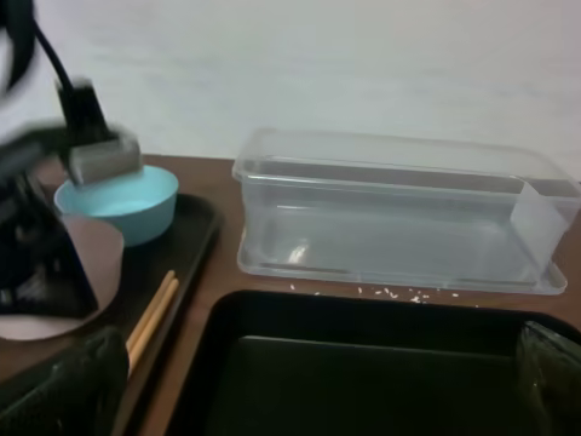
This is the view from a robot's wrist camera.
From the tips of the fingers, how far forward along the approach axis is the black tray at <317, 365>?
Roughly 14.9 centimeters

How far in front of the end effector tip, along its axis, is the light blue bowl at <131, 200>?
Roughly 34.7 centimeters

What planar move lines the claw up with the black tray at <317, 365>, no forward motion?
Right: 0.3 centimeters; down: 15.1 centimeters

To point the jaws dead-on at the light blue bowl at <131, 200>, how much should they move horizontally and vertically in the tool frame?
Left: 21.2 centimeters; down: 10.0 centimeters

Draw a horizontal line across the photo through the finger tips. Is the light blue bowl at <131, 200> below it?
No

